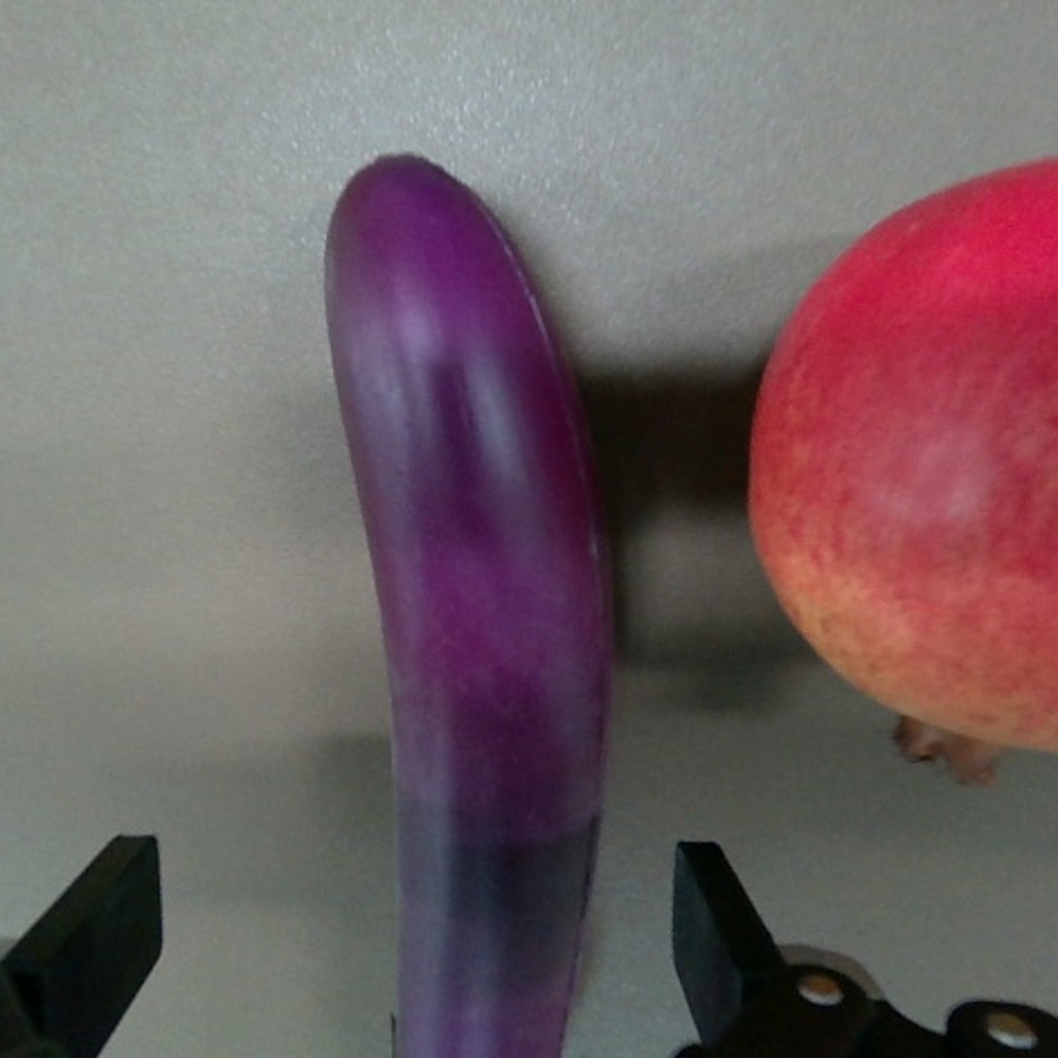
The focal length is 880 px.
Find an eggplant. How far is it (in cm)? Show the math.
Location: (482, 653)
Edges: (381, 615), (609, 594)
Span in pixels = sqrt((609 - 381)^2 + (615 - 594)^2) = 229 px
Real span ≈ 3.9 cm
Depth = focal length * real span / span in pixels = 880 * 3.9 / 229 = 15.0 cm
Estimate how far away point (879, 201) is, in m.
0.143
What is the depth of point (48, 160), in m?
0.164
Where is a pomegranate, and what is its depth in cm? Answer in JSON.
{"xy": [998, 451], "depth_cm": 9.4}
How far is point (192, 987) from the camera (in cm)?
21.8
